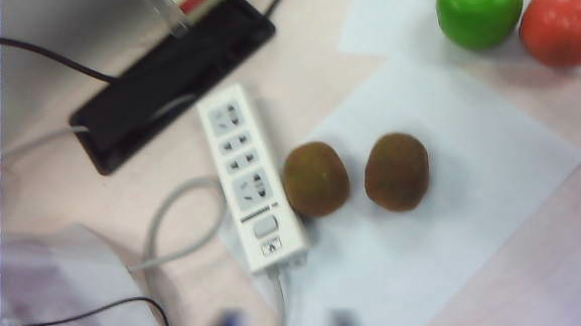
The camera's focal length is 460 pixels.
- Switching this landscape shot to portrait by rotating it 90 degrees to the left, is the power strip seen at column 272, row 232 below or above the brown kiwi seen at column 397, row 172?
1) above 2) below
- 2
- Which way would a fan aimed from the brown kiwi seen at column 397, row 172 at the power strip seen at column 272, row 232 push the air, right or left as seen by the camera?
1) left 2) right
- 1
